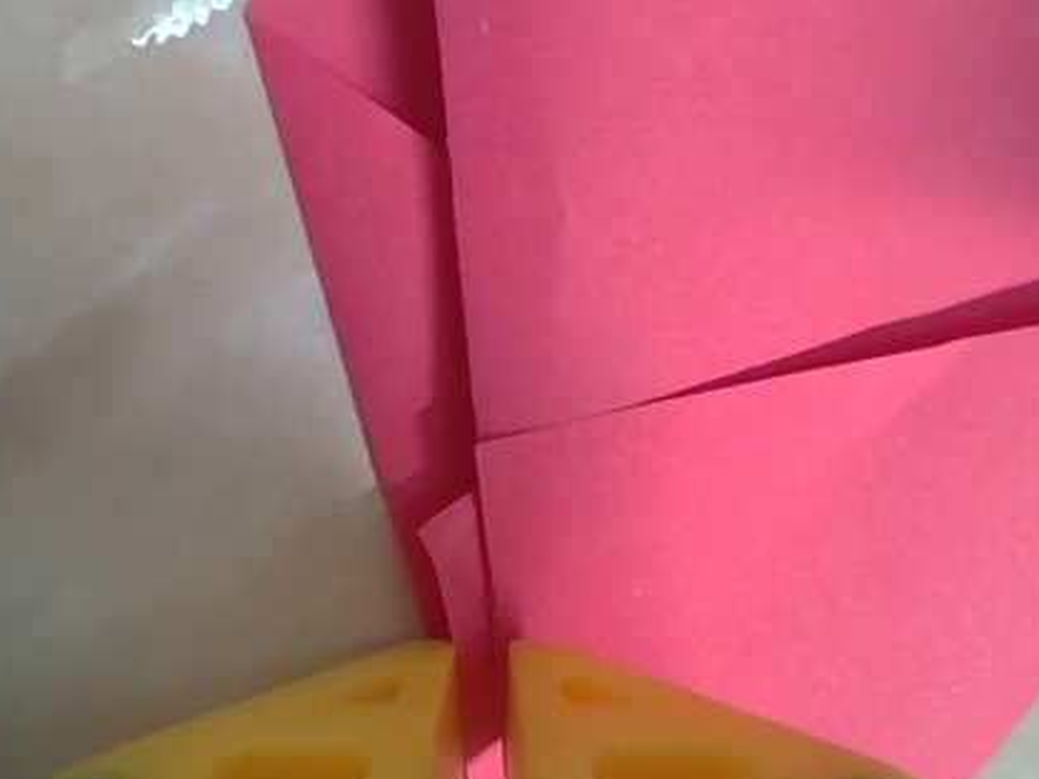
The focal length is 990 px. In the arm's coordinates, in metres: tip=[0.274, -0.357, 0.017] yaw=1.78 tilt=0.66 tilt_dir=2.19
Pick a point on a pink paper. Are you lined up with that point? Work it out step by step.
Pink paper: at (850, 28)
Spot straight below the gripper: (484, 684)
Offset right in the image ≈ 0.037 m
Offset up in the image ≈ 0.062 m
Image right, in the arm's axes = (cos(yaw), sin(yaw)) = (cos(1.78), sin(1.78)) = (-0.208, 0.978)
Image up, in the arm's axes = (-sin(yaw), cos(yaw)) = (-0.978, -0.208)
Move = offset right × image right + offset up × image up = 0.037 × (-0.208, 0.978) + 0.062 × (-0.978, -0.208) = (-0.068, 0.023) m
New position = tip + move = (0.274, -0.357) + (-0.068, 0.023) = (0.206, -0.334) m
Distance to move = √((-0.068)² + 0.023²) = 0.072 m
Lined up (within 0.02 m)? 0.072 ≥ 0.02, so no
